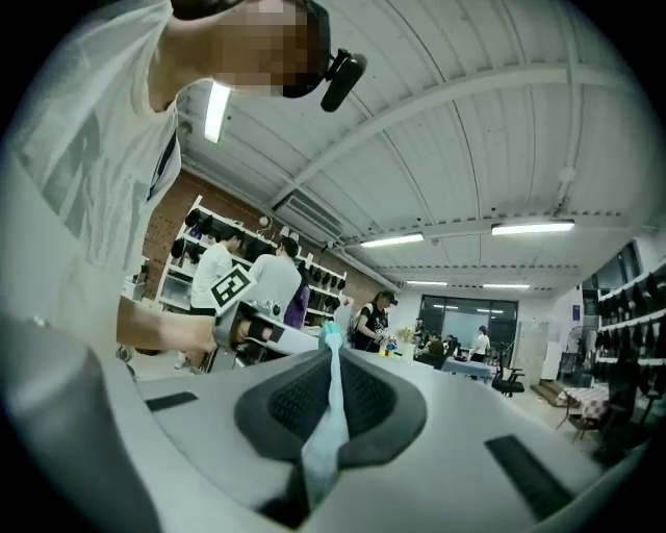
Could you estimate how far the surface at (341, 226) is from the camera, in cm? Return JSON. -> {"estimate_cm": 330.0}
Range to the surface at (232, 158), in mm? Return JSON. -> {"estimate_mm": 2042}
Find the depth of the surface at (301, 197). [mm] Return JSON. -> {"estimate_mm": 2571}
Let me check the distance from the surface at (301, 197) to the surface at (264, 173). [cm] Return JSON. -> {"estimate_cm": 77.3}
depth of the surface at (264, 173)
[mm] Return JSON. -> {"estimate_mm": 2320}
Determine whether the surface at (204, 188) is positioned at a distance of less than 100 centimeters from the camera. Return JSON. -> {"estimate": false}
